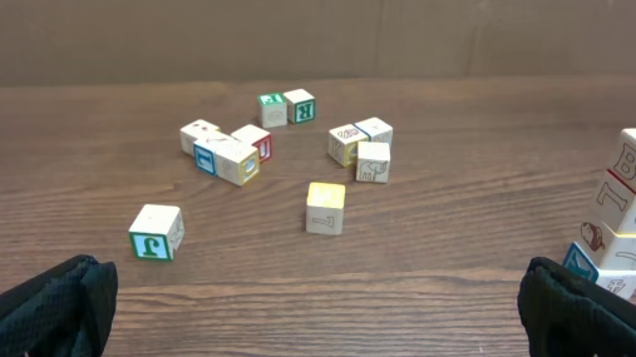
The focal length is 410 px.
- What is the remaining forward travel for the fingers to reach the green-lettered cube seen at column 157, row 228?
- 0.169 m
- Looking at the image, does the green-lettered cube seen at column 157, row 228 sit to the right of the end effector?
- no
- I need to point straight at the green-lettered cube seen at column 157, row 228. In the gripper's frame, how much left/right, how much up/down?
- left: 0.107 m, down: 0.121 m
